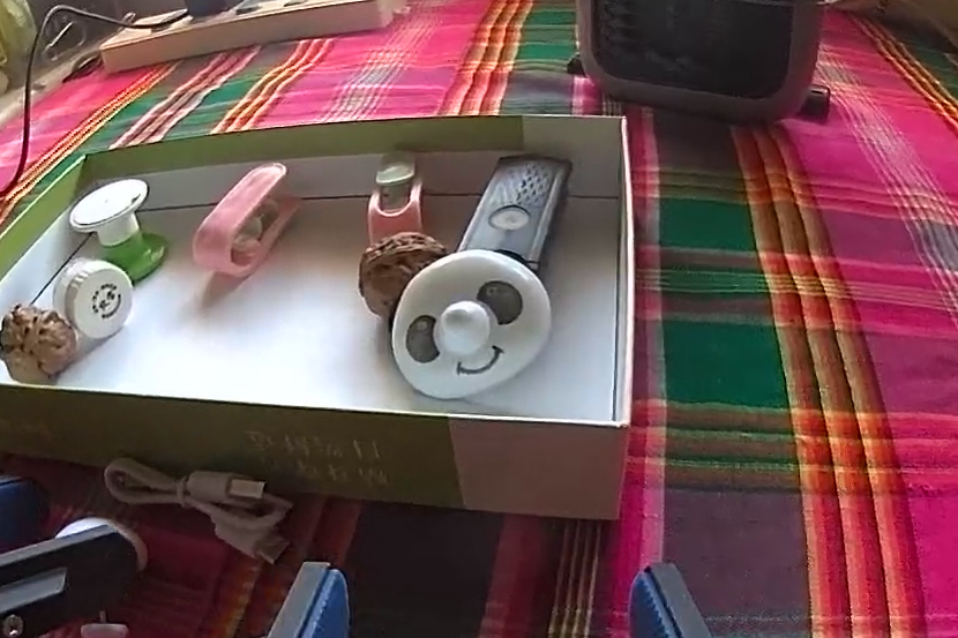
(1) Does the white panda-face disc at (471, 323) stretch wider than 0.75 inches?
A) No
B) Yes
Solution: B
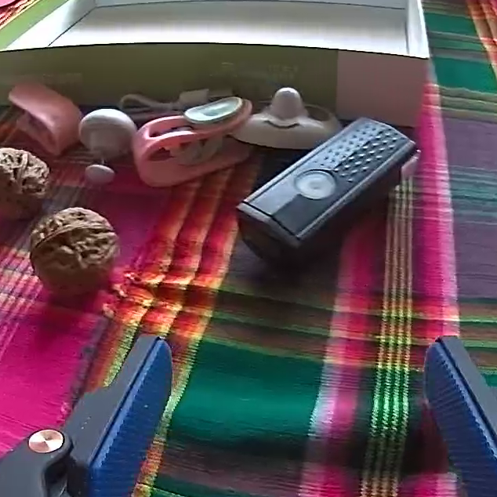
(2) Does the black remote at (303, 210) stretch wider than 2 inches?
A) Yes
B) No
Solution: B
